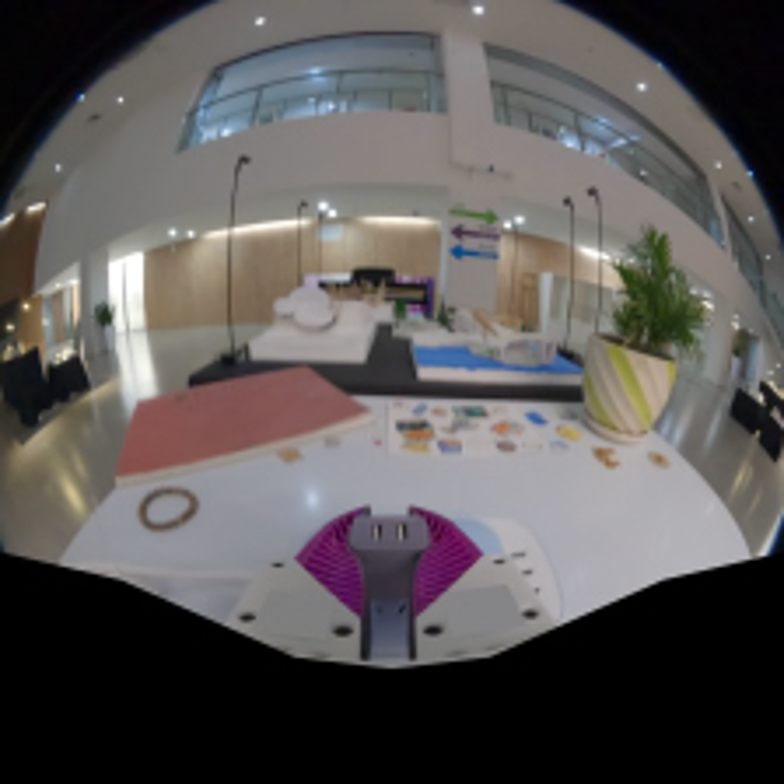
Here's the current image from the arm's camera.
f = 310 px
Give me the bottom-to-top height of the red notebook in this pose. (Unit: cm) 2.1
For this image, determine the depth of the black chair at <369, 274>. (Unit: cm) 367.3
